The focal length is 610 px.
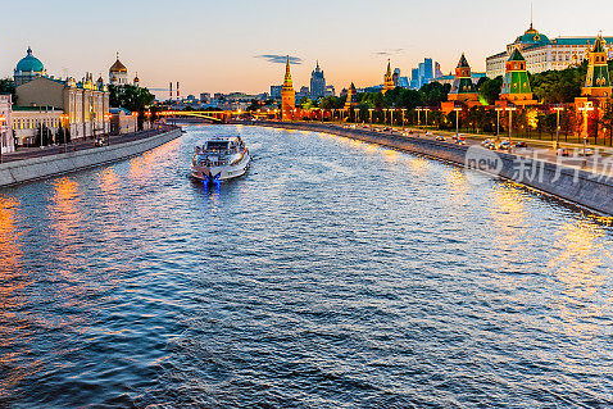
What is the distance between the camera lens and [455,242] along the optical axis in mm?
40340

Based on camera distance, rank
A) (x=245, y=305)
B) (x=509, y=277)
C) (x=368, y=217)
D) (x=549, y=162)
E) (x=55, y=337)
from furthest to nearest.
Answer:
1. (x=549, y=162)
2. (x=368, y=217)
3. (x=509, y=277)
4. (x=245, y=305)
5. (x=55, y=337)

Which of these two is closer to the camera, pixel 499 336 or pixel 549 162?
pixel 499 336

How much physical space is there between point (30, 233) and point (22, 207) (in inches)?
516

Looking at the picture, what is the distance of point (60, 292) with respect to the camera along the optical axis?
28.0m

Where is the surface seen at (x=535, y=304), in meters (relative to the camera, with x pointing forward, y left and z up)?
(28.23, -9.79, -4.27)

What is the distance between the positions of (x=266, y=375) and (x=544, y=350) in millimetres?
10053

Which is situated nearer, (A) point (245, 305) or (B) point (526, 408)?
(B) point (526, 408)

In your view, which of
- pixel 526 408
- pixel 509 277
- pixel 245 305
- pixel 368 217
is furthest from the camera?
pixel 368 217

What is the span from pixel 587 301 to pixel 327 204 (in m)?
29.6

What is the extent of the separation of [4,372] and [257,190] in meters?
48.8

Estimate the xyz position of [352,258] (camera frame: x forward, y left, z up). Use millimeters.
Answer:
(35774, -2506, -3035)

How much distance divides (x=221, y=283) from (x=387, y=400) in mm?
13286

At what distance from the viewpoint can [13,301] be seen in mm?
26468

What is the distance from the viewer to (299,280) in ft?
102

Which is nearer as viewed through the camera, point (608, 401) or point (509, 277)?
point (608, 401)

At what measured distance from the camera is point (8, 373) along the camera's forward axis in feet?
63.3

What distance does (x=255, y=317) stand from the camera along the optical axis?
25214 mm

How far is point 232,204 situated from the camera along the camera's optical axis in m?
56.4

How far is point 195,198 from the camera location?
60.2 m

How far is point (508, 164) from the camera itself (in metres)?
77.4

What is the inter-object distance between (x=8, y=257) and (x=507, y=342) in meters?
27.0

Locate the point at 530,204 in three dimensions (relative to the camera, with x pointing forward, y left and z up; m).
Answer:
(57.18, -19.64, 0.11)
